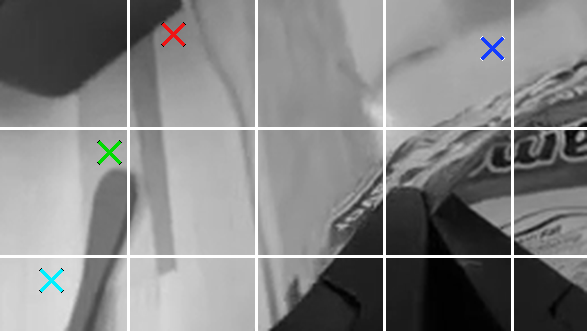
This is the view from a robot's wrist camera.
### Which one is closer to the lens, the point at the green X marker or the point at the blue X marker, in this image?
the point at the blue X marker

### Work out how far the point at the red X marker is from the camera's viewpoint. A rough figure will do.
14 inches

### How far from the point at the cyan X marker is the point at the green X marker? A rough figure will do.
2 inches

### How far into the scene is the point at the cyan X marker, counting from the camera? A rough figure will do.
13 inches

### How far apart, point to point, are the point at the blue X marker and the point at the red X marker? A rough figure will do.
6 inches

